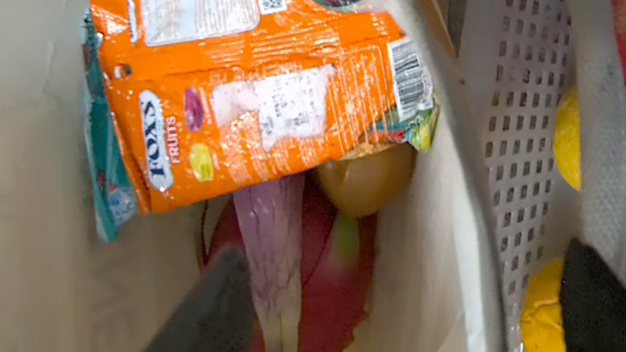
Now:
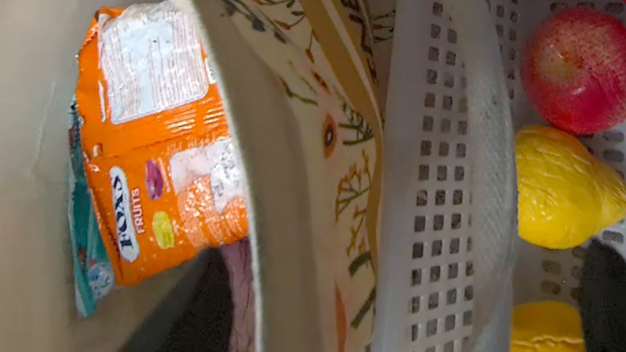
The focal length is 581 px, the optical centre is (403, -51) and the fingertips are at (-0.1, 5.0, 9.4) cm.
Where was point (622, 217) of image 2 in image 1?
out of view
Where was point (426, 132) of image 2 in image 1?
[497, 82]
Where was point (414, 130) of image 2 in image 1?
[487, 80]
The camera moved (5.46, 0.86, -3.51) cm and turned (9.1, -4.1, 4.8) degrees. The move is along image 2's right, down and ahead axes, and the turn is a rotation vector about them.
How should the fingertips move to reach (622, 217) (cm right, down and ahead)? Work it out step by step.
Match in image 1: out of view, so can't triangulate
Estimated depth ≈ 28.8 cm
Right of the camera ≈ 11.0 cm
Down from the camera ≈ 12.5 cm
Offset = (right, down, depth) − fingertips = (11.0, 12.5, 28.8) − (-0.1, 5.0, 9.4) = (11.1, 7.5, 19.4) cm
If I closed now, would that point be between the fingertips? no
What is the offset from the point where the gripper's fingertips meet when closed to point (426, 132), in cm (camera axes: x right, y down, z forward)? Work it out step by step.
Match in image 1: (497, 82)
Lens distortion: small
With the camera's turn undone = (497, 82) rotated by (-9.1, 4.1, -4.8) degrees = (562, 176)
Disparity in x = 562 − 426 = 136 px
Pixels from centre = 562 − 403 = 159 px
Depth = (focal length × move right − pixels from centre × move ahead) / disparity = (581 × 5.46 − 159 × (-3.51)) / 136 = (3172.26 − (-558.09)) / 136 = 3730.35 / 136 = 27.4 cm
Right of the camera ≈ 1.1 cm
Down from the camera ≈ 8.1 cm
Offset = (right, down, depth) − fingertips = (1.1, 8.1, 27.4) − (-0.1, 5.0, 9.4) = (1.2, 3.1, 18.0) cm
If I closed now, would that point be between the fingertips? no
